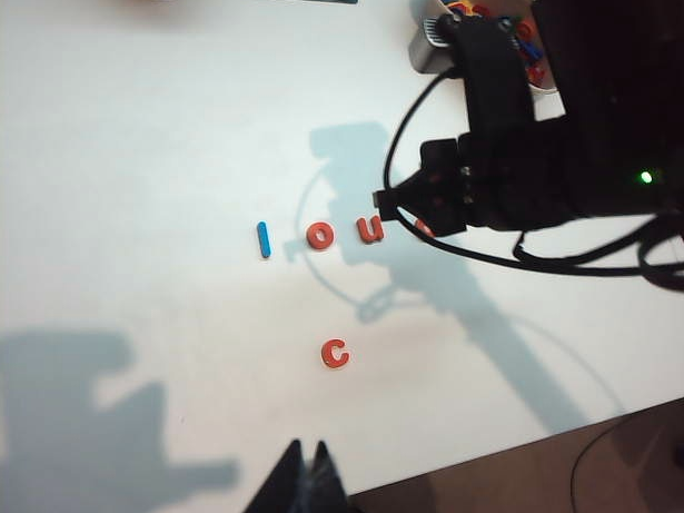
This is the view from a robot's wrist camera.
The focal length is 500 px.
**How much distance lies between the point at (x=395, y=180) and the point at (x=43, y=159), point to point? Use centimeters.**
30.4cm

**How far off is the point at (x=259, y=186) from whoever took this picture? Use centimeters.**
45.7cm

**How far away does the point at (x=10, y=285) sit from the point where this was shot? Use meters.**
0.375m

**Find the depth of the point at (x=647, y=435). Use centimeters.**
145.7cm

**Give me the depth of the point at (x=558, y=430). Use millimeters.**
480mm

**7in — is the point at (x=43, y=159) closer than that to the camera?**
no

